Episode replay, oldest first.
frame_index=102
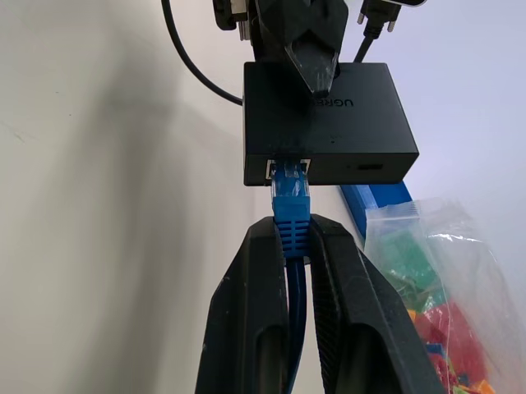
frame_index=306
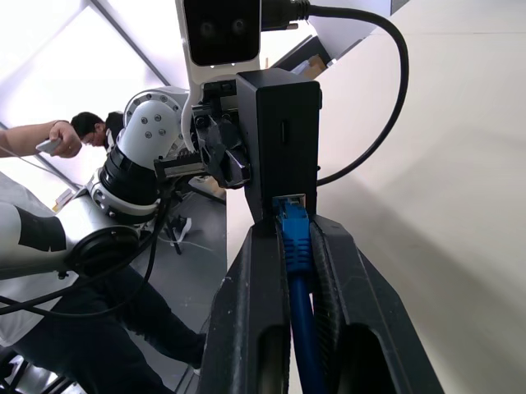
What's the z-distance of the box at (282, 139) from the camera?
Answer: approx. 93 mm
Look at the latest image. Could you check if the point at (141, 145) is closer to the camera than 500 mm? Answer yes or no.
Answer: yes
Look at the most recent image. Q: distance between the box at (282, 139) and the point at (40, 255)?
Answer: approx. 262 mm
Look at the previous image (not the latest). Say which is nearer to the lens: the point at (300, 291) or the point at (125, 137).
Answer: the point at (300, 291)
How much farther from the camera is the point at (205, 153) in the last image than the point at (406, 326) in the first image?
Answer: 85 mm
